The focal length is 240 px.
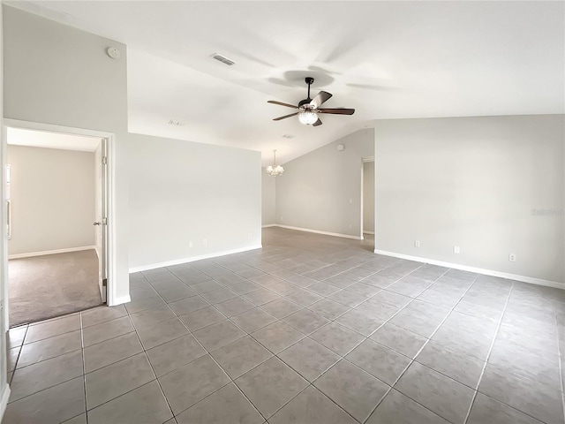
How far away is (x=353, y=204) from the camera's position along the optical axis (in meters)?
7.79

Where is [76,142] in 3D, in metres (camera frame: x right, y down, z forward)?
(-4.50, -1.51, 5.27)

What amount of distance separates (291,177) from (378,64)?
6.64 m

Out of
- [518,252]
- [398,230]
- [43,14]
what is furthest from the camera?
[398,230]

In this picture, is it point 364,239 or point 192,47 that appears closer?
point 192,47

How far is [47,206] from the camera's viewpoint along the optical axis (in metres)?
5.72

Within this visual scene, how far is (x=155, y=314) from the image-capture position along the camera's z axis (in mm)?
2861

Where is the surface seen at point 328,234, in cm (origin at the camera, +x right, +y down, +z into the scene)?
(163, 79, 846)

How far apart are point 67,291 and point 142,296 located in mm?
1265

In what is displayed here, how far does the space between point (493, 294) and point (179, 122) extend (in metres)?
6.40

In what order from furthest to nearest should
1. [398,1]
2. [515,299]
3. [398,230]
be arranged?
[398,230] > [515,299] > [398,1]

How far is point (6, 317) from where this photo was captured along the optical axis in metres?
2.50

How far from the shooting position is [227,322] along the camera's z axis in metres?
2.69

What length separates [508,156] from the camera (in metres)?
4.10

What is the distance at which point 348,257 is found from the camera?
18.0 ft

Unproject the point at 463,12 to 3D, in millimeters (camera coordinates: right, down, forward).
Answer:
(1521, -1669, 2021)

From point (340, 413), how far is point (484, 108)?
15.8 feet

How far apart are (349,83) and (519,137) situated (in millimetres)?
2978

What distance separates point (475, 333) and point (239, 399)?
248cm

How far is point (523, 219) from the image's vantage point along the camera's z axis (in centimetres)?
401

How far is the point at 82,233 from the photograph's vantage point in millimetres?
6195

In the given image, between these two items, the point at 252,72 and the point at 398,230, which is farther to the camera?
the point at 398,230

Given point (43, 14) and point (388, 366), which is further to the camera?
point (43, 14)
